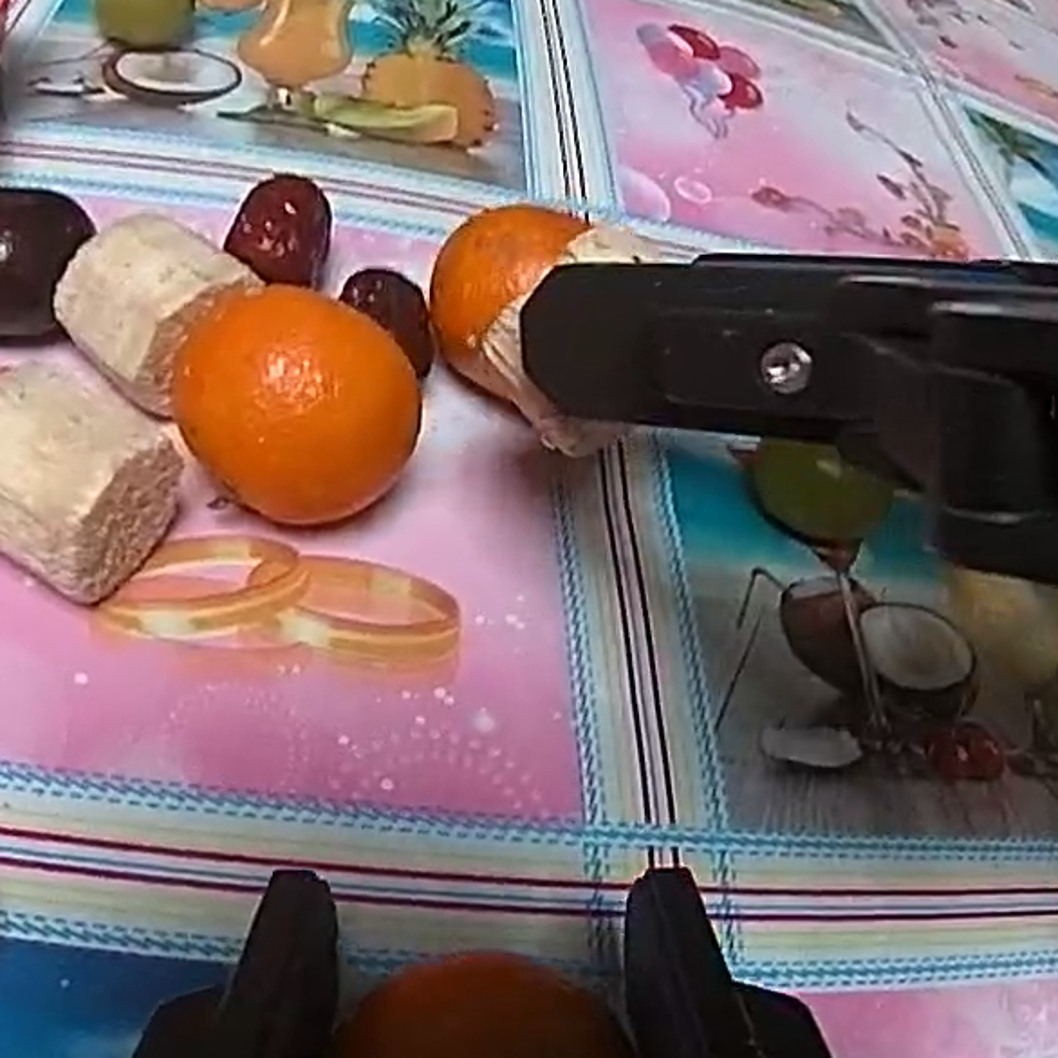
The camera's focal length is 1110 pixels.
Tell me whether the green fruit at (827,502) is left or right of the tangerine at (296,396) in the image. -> right
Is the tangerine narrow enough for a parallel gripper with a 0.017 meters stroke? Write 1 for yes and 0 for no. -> 0
